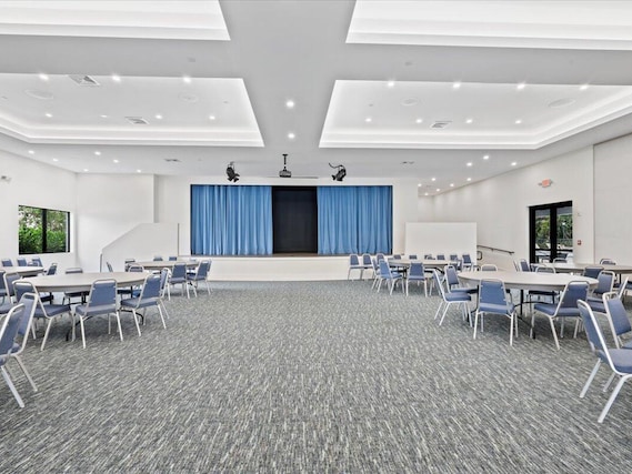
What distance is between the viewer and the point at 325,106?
250 inches

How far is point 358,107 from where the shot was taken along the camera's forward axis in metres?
7.43

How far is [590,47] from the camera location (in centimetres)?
437

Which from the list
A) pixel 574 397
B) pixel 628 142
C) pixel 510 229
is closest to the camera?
pixel 574 397

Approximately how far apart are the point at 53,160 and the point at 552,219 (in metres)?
16.5

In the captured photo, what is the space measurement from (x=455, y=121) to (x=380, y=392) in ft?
24.1

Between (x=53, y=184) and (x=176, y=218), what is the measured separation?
423 centimetres

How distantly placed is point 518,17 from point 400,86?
221 cm

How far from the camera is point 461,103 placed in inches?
285

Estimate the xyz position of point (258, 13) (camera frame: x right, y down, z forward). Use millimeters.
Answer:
(-620, -2390, 3592)

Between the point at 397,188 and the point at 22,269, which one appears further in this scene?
the point at 397,188

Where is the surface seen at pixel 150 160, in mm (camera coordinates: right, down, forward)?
(-5250, -2430, 10584)

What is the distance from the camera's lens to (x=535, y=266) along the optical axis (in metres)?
7.83

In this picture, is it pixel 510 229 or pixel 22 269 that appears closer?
pixel 22 269

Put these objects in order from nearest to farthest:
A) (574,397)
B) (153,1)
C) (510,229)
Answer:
(574,397) → (153,1) → (510,229)

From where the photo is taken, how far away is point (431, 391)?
10.8 feet

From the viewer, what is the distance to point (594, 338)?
2890mm

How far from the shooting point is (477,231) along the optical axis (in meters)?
15.3

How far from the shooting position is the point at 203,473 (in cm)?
216

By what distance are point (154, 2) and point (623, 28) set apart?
19.6 feet

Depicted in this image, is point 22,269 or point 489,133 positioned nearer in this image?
point 22,269

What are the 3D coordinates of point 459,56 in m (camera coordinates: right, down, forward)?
(1.90, -2.41, 4.51)

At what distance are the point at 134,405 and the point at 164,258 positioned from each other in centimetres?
1072
